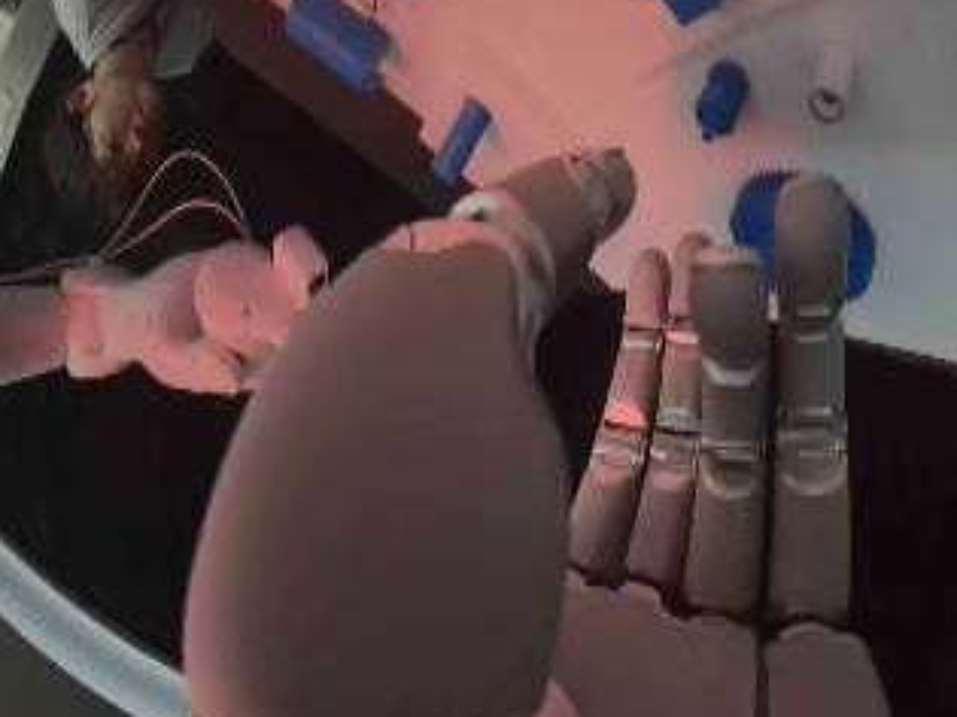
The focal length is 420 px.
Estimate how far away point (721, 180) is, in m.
0.164
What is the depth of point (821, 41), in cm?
8.5
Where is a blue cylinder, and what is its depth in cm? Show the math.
Pixel: (727, 86)
Edge pixels: (706, 139), (734, 65)
Size in pixels = √((734 − 706)² + (139 − 65)²) = 79 px
Physical size ≈ 2.2 cm
Depth = focal length × physical size / size in pixels = 420 × 2.2 / 79 = 11.7 cm
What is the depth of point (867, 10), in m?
0.069
